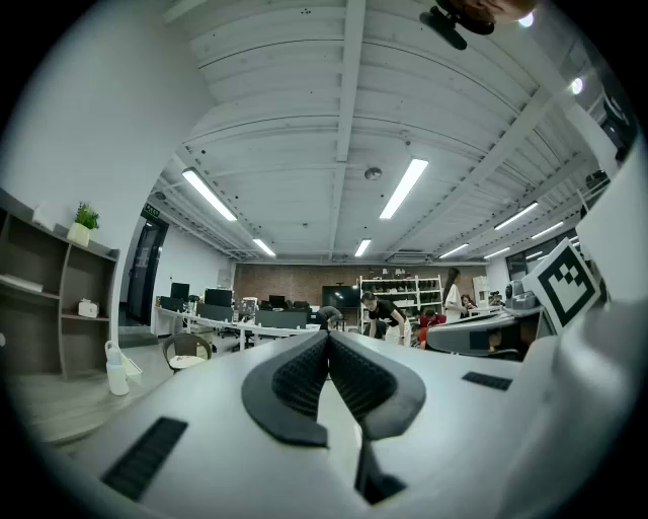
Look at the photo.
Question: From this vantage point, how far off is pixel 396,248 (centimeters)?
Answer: 427 centimetres

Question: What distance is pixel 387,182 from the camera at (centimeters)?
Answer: 207 centimetres

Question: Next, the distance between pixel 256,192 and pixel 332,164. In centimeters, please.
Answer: 137 centimetres

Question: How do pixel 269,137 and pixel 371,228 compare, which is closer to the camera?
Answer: pixel 269,137

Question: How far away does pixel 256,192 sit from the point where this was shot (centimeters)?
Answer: 227 centimetres

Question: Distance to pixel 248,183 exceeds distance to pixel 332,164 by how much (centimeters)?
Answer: 47 centimetres

